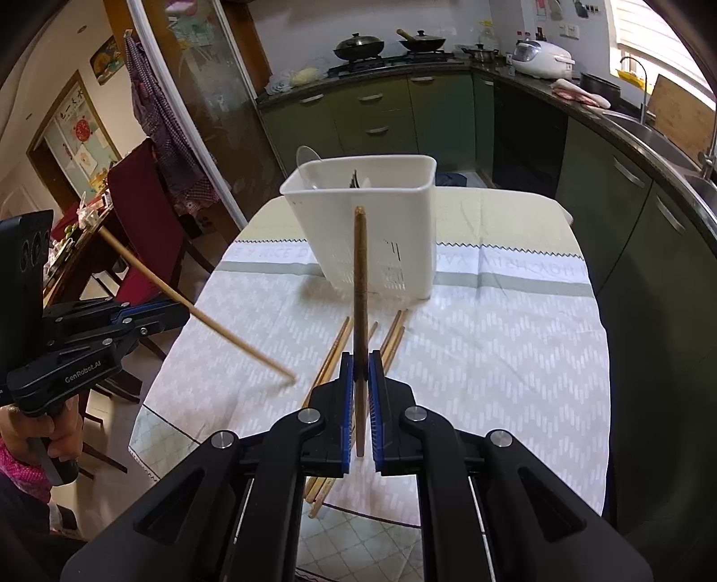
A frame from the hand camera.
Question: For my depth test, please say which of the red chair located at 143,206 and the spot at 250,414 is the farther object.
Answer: That's the red chair located at 143,206.

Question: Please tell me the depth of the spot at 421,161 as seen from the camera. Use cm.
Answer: Somewhere near 23.0 centimeters.

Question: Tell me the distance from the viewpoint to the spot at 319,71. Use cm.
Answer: That's 135.2 centimeters.

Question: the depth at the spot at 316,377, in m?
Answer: Close to 0.290 meters.

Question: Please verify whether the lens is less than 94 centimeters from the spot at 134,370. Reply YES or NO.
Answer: NO.

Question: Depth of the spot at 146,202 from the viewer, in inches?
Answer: The depth is 34.0 inches.

